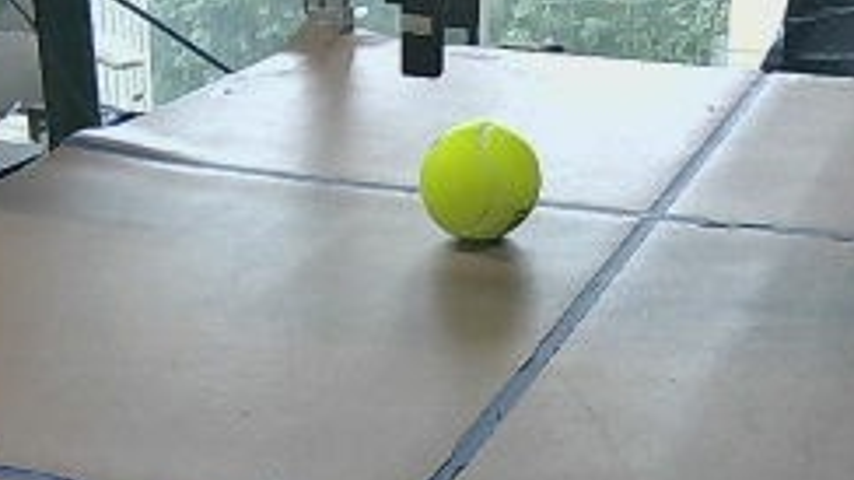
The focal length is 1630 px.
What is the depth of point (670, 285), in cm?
85.7
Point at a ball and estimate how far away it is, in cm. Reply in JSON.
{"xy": [481, 166], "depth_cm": 88.7}
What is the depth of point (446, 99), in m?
1.229
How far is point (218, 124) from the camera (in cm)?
115.4
